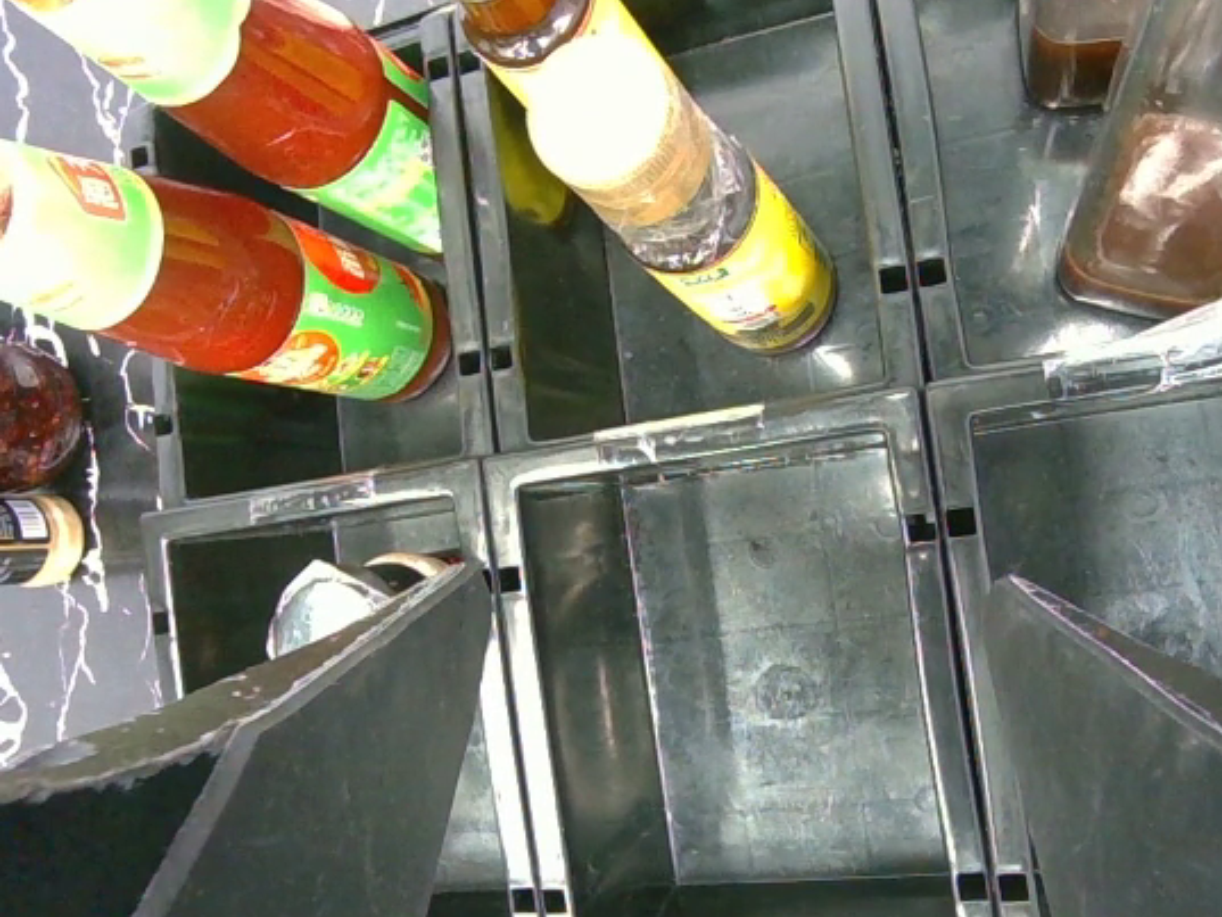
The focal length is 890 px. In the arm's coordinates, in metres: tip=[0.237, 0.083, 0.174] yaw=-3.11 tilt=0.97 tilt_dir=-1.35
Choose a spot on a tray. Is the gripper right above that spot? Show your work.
Tray: pixel (756, 14)
Where the gripper would land: (858, 576)
Gap right in the image ≈ -0.029 m
Gap up in the image ≈ 0.194 m
Image right, in the arm's axes = (cos(yaw), sin(yaw)) = (cos(-3.11), sin(-3.11)) = (-1.000, -0.032)
Image up, in the arm's axes = (-sin(yaw), cos(yaw)) = (0.032, -1.000)
Move = gap right × image right + gap up × image up = -0.029 × (-1.000, -0.032) + 0.194 × (0.032, -1.000) = (0.035, -0.193) m
New position = tip + move = (0.237, 0.083) + (0.035, -0.193) = (0.272, -0.110) m
Length of the move = √(0.035² + (-0.193)²) = 0.196 m
Lined up (within 0.02 m)? 0.196 ≥ 0.02, so no
